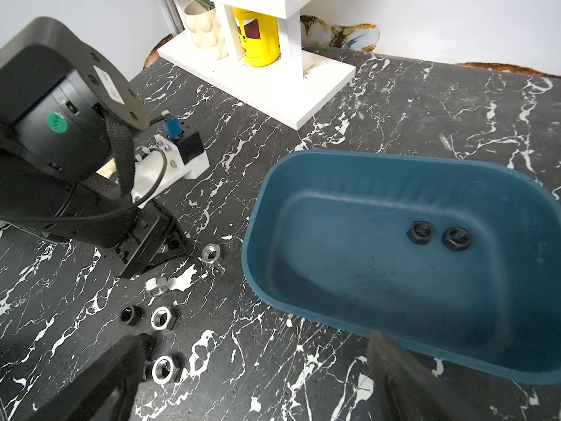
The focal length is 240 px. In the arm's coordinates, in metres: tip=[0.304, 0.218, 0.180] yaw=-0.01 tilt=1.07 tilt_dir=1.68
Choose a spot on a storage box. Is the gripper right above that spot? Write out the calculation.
Storage box: pixel (258, 228)
Where the gripper would land: (293, 369)
Error right in the image ≈ -0.023 m
Error up in the image ≈ 0.112 m
Image right, in the arm's axes = (cos(yaw), sin(yaw)) = (cos(-0.01), sin(-0.01)) = (1.000, -0.010)
Image up, in the arm's axes = (-sin(yaw), cos(yaw)) = (0.010, 1.000)
Move = error right × image right + error up × image up = -0.023 × (1.000, -0.010) + 0.112 × (0.010, 1.000) = (-0.022, 0.112) m
Target = tip + move = (0.304, 0.218) + (-0.022, 0.112) = (0.282, 0.330) m
Distance to move = √((-0.022)² + 0.112²) = 0.114 m
Lined up (within 0.02 m)? 0.114 ≥ 0.02, so no
